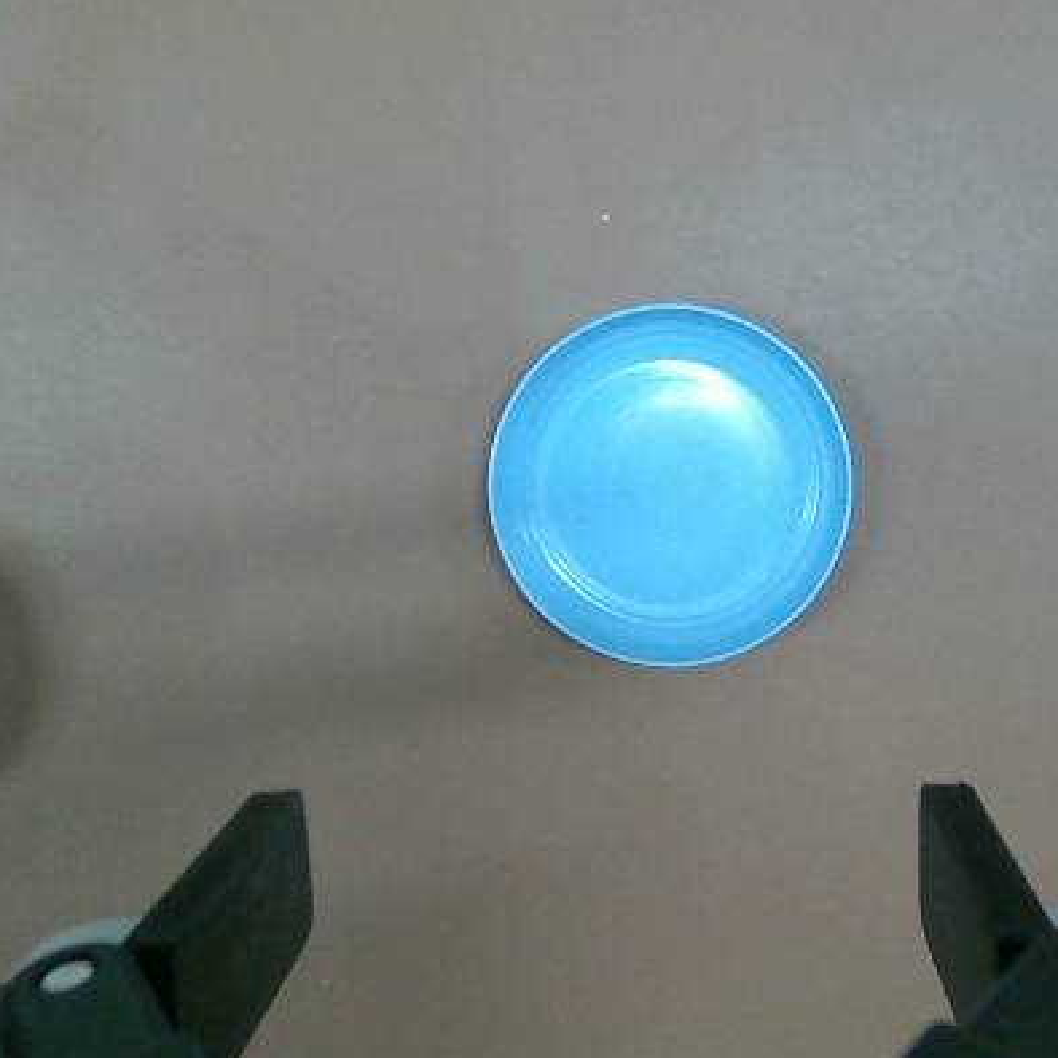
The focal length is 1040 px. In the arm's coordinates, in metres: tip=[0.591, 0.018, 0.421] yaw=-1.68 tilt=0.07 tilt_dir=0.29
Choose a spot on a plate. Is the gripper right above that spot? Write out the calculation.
Plate: at (667, 476)
Going straight down, the gripper lands at: (678, 495)
Gap right in the image ≈ -0.006 m
Gap up in the image ≈ 0.010 m
Image right, in the arm's axes = (cos(yaw), sin(yaw)) = (cos(-1.68), sin(-1.68)) = (-0.109, -0.994)
Image up, in the arm's axes = (-sin(yaw), cos(yaw)) = (0.994, -0.109)
Move = gap right · image right + gap up · image up = -0.006 · (-0.109, -0.994) + 0.010 · (0.994, -0.109) = (0.011, 0.005) m
Goal = tip + move = (0.591, 0.018) + (0.011, 0.005) = (0.602, 0.023) m
Distance to move = √(0.011² + 0.005²) = 0.012 m
Lined up (within 0.02 m)? 0.012 < 0.02, so yes
